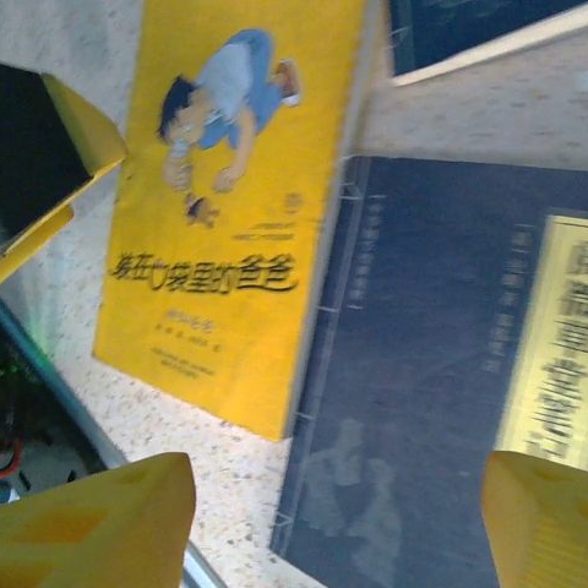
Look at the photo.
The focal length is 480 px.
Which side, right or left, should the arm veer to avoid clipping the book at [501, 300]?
Left
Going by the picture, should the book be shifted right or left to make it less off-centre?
Left
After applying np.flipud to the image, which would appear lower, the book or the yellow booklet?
The yellow booklet
